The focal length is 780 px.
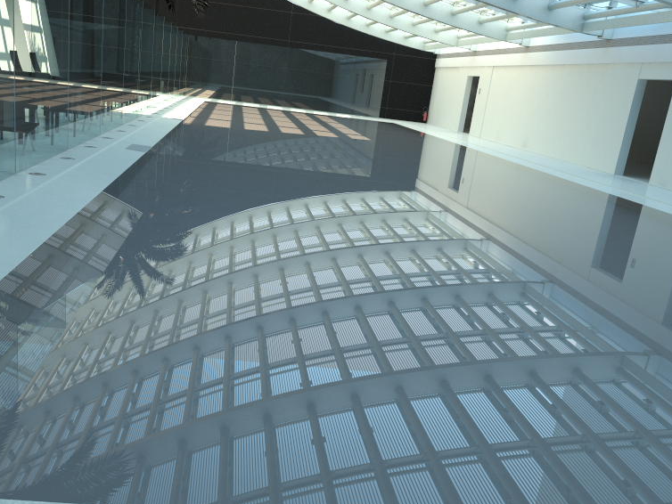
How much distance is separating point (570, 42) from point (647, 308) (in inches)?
759

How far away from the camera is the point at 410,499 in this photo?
9.05 feet

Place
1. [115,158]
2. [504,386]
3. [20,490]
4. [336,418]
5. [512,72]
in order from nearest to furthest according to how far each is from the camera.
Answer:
[20,490] < [336,418] < [504,386] < [115,158] < [512,72]

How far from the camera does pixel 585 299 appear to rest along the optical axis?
6.35 metres

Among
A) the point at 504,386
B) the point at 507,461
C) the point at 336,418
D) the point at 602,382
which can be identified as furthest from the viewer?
the point at 602,382

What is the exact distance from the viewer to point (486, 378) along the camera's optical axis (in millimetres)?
4161

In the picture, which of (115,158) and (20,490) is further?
(115,158)

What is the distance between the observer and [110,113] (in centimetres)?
1519

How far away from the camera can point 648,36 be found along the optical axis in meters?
19.6

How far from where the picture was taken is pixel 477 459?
317 cm

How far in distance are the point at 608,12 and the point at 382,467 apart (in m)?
19.1

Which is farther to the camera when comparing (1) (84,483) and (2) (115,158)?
(2) (115,158)

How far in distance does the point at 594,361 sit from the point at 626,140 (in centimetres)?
1670

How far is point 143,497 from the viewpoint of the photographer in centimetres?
252

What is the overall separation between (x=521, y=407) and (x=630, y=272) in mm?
4398

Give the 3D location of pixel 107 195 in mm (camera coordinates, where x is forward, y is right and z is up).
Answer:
(8334, -2437, 597)

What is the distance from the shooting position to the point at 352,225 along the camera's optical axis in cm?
839

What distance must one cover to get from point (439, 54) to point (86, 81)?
2881cm

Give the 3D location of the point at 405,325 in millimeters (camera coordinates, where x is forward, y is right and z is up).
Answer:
(4966, 445, -470)

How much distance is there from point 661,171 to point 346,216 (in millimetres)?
11680

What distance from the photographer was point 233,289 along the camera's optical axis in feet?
17.3

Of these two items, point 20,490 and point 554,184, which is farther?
point 554,184

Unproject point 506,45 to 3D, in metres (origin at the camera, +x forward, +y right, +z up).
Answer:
(29.61, 6.06, 7.25)
